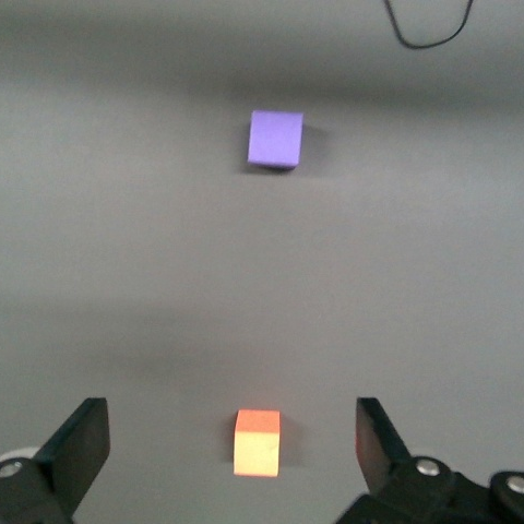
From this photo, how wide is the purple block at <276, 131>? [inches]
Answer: 2.4 inches
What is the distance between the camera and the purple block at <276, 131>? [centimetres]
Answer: 50.6 centimetres
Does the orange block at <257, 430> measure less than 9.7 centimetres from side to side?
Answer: Yes
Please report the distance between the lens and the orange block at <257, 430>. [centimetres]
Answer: 56.6 centimetres
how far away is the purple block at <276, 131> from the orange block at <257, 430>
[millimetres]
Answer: 388 millimetres
